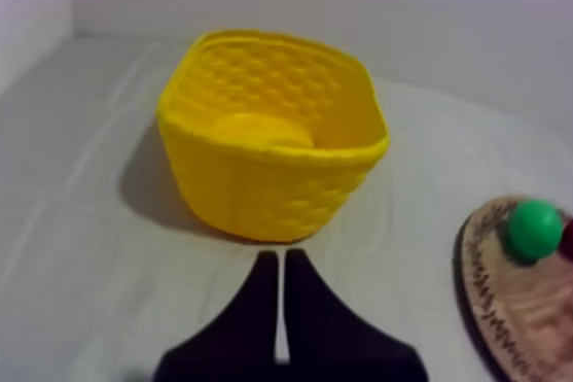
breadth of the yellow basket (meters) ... 0.170
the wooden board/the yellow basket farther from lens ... yellow basket
